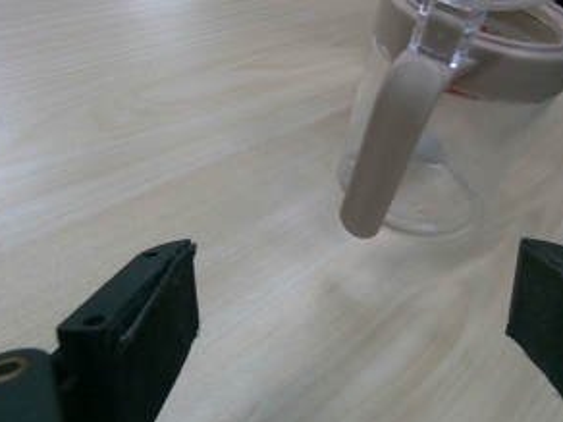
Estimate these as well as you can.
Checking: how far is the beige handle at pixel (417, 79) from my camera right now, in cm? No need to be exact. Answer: Roughly 13cm
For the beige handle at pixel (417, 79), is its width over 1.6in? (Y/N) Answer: N
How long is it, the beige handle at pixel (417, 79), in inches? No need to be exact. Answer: Roughly 3in
